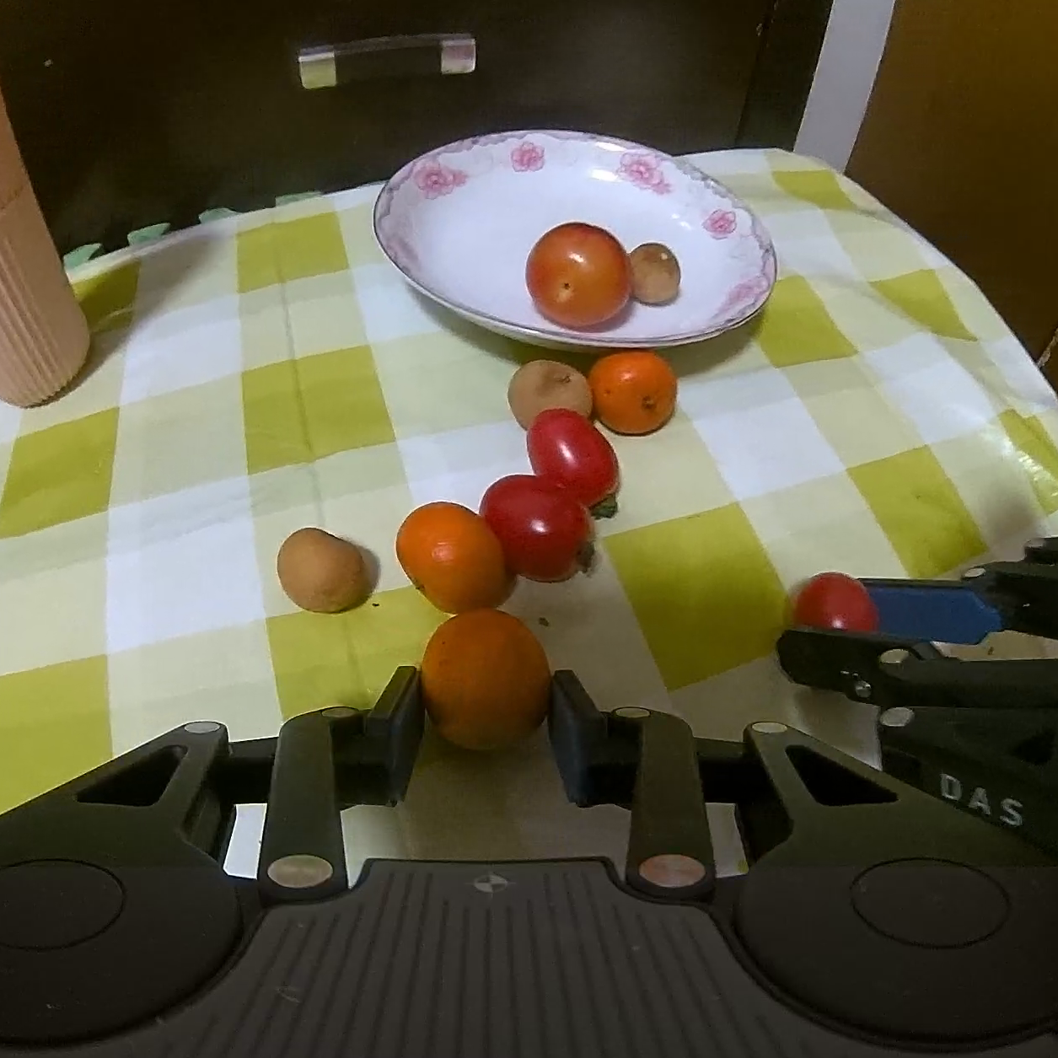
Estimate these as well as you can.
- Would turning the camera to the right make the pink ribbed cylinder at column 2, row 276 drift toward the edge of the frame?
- yes
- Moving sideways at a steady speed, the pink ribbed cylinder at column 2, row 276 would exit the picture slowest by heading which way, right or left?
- right
